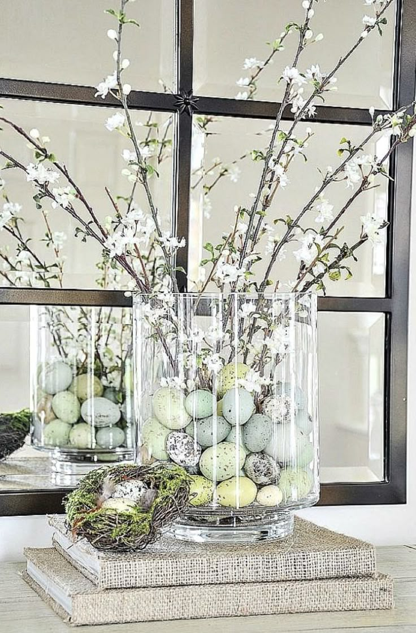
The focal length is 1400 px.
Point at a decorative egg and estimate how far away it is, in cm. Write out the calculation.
Location: (208, 430)
Edge pixels: (186, 432), (230, 427)
Apparent span = √((230 − 186)² + (432 − 427)²) = 44 px
Actual span ≈ 4.0 cm
Depth = focal length × actual span ÷ apparent span = 1400 × 4.0 ÷ 44 = 127.3 cm
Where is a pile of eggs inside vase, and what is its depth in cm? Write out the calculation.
Location: (234, 442)
Edge pixels: (147, 419), (312, 462)
Apparent span = √((312 − 147)² + (462 − 419)²) = 171 px
Actual span ≈ 15.3 cm
Depth = focal length × actual span ÷ apparent span = 1400 × 15.3 ÷ 171 = 125.3 cm
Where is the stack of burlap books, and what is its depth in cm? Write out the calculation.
Location: (208, 578)
Edge pixels: (26, 578), (388, 576)
Apparent span = √((388 − 26)² + (578 − 576)²) = 362 px
Actual span ≈ 31.0 cm
Depth = focal length × actual span ÷ apparent span = 1400 × 31.0 ÷ 362 = 119.9 cm
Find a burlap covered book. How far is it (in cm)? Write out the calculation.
Location: (193, 596)
Edge pixels: (31, 586), (390, 599)
Apparent span = √((390 − 31)² + (599 − 586)²) = 359 px
Actual span ≈ 30.5 cm
Depth = focal length × actual span ÷ apparent span = 1400 × 30.5 ÷ 359 = 118.9 cm
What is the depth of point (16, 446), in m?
1.386
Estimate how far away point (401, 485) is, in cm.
150.0
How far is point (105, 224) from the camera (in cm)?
141.8
